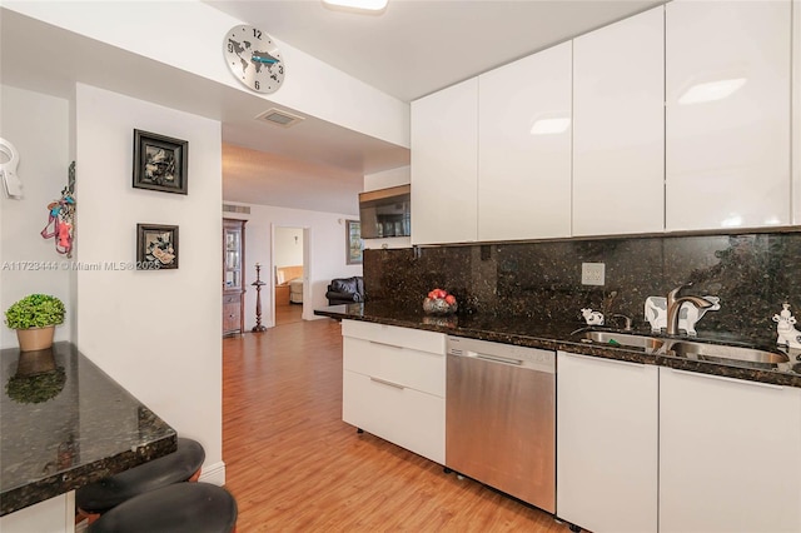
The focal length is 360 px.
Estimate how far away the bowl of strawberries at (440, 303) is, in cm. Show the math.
Endpoints: (422, 304), (457, 304)
Real span ≈ 25.0 cm
Span in the image = 457 - 422 = 35 px
Distance = focal length · real span / span in the image = 360 · 25.0 / 35 = 257.1 cm
